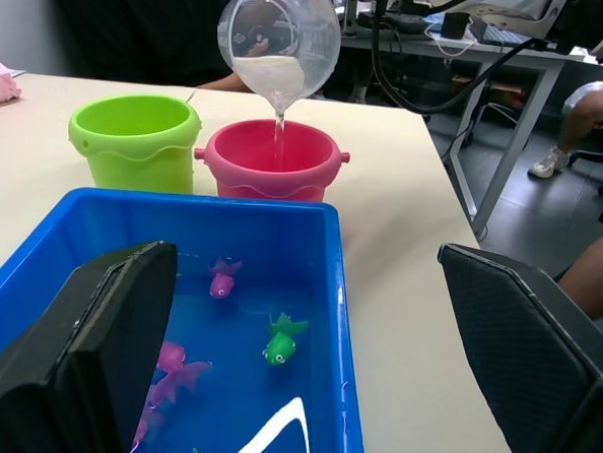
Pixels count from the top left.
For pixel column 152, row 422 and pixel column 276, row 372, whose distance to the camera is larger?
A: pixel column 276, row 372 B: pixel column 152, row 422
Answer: A: pixel column 276, row 372
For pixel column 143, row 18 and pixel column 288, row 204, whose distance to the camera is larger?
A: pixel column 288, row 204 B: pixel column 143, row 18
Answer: B: pixel column 143, row 18
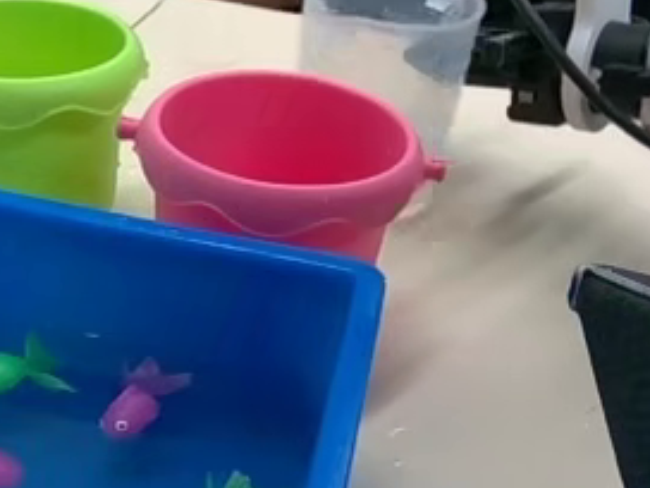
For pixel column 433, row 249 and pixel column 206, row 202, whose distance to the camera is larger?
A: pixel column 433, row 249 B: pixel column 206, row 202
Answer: A: pixel column 433, row 249
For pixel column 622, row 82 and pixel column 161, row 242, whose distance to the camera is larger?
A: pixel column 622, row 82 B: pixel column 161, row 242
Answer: A: pixel column 622, row 82
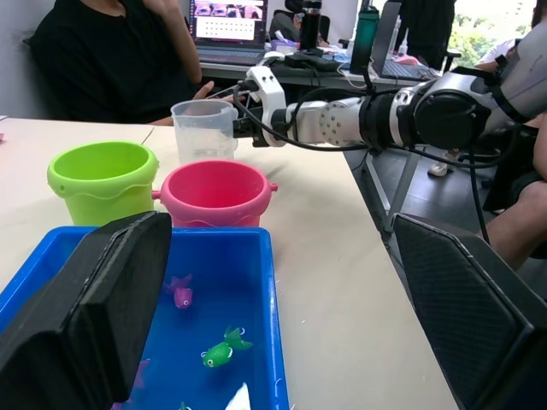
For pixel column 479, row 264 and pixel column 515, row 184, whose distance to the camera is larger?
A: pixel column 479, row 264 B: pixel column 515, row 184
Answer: B: pixel column 515, row 184
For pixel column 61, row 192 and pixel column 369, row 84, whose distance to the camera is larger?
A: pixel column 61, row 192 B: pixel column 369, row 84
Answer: B: pixel column 369, row 84
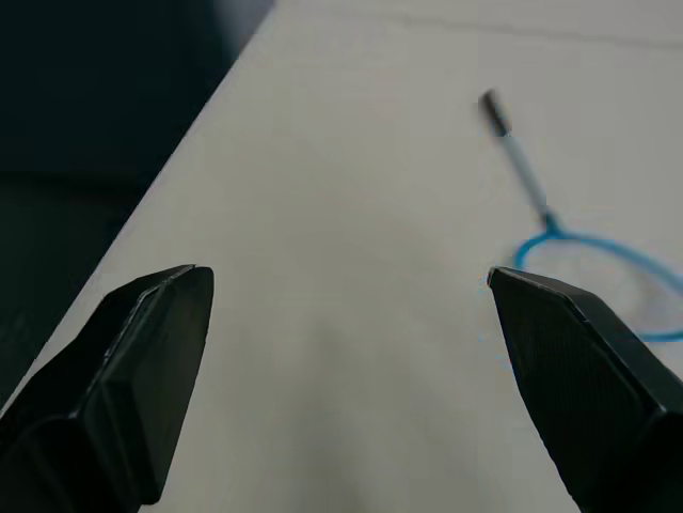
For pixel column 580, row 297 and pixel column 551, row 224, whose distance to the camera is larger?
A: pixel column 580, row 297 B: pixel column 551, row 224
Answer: B: pixel column 551, row 224
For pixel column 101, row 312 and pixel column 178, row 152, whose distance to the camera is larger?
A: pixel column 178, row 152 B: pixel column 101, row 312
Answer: A: pixel column 178, row 152
